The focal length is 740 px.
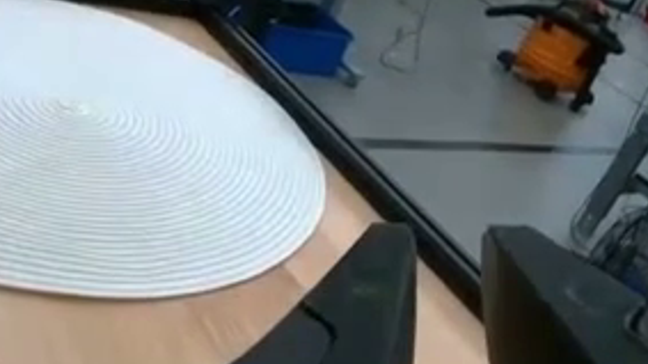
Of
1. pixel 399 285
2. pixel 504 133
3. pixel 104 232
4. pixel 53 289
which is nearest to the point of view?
pixel 399 285

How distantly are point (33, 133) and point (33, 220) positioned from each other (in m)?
0.089

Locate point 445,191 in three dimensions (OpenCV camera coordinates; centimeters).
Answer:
(43.5, 3.0, 263.0)

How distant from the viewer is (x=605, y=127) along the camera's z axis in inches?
158.35

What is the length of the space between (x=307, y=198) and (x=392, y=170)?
6.876ft

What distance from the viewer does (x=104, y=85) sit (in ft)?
1.834

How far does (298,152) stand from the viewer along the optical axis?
0.589 meters

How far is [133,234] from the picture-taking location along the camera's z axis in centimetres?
42.8

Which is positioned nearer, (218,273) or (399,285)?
(399,285)

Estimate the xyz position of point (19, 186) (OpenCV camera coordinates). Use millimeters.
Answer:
(-169, 2, 427)

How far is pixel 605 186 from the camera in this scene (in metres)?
2.661

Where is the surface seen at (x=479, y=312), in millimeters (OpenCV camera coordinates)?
(103, 85, 492)

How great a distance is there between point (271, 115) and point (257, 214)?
0.153 m

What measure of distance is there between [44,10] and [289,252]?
0.324 meters

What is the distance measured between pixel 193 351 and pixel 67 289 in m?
0.068

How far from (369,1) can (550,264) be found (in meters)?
4.409

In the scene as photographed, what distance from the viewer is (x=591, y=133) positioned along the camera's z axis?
3.852 metres

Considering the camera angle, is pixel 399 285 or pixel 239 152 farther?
pixel 239 152

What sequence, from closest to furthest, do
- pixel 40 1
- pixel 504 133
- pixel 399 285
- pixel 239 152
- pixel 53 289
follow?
pixel 399 285 < pixel 53 289 < pixel 239 152 < pixel 40 1 < pixel 504 133

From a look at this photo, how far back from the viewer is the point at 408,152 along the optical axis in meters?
2.793

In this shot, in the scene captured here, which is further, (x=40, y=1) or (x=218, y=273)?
(x=40, y=1)

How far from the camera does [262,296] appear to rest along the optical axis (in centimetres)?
42.9

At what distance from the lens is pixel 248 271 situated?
1.449ft
